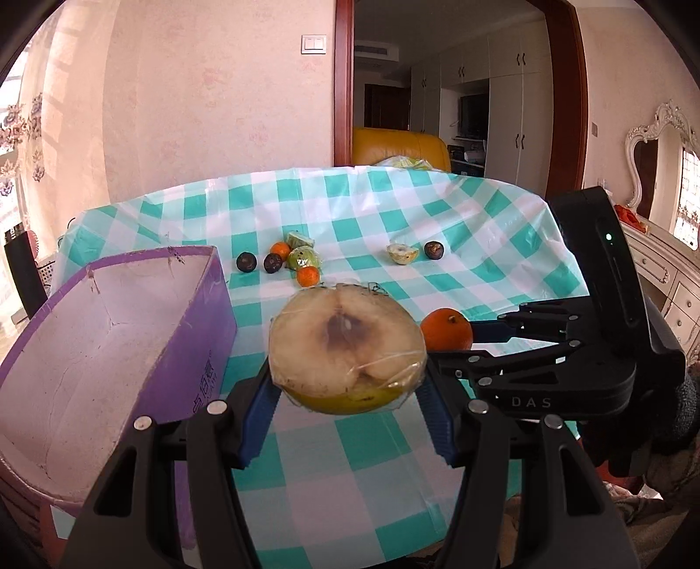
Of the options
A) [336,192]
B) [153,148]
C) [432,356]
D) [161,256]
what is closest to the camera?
[432,356]

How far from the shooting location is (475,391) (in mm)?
120

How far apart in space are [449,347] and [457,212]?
0.480 metres

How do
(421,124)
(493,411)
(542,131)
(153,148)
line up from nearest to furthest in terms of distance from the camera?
1. (493,411)
2. (153,148)
3. (542,131)
4. (421,124)

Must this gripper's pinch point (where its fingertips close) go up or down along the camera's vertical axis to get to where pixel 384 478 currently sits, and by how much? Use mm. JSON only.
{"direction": "down", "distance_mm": 126}

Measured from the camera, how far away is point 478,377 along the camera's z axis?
0.431 feet

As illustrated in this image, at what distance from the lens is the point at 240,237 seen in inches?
21.32

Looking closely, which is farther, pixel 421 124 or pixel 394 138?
pixel 421 124

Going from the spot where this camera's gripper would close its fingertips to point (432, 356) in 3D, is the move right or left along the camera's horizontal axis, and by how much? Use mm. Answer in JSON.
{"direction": "right", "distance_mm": 56}

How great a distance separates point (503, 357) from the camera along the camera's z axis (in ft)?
0.429

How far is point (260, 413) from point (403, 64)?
4959mm

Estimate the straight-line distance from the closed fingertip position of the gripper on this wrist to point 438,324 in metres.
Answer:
0.085

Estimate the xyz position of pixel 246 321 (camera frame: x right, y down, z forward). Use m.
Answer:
(-0.148, 0.048, 0.366)

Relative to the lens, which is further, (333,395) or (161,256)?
(161,256)

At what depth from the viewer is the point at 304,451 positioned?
20.9cm

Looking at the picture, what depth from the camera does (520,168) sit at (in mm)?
1772

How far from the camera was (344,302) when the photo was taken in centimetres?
11.1

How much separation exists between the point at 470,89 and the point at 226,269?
10.974 feet

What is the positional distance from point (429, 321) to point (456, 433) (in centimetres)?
12.8

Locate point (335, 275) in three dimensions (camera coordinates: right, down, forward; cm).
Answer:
(-2.4, -2.2, 48.0)

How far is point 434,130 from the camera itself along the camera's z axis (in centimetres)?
301.8

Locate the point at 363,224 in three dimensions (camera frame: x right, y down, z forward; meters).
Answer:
(0.033, -0.146, 0.604)

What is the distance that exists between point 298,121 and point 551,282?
3.004ft

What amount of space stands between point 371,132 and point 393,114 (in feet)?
10.579

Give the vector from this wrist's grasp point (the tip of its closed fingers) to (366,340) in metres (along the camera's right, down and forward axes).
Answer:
(0.007, -0.016, -0.034)

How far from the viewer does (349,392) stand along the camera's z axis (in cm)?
8.4

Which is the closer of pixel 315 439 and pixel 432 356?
pixel 432 356
